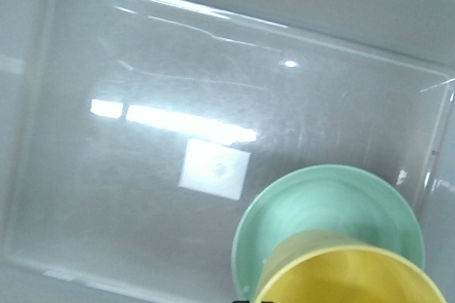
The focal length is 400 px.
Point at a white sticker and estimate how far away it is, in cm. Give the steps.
Pixel: (214, 166)
Edges: (184, 162), (245, 177)
Size in pixels = sqrt((245 - 184)**2 + (177 - 162)**2) = 63 px
True size ~ 4.6 cm
Distance = focal length * true size / size in pixels = 400 * 4.6 / 63 = 29.2 cm
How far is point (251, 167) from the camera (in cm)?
29.1
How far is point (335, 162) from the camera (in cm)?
29.0
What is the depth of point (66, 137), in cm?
29.0
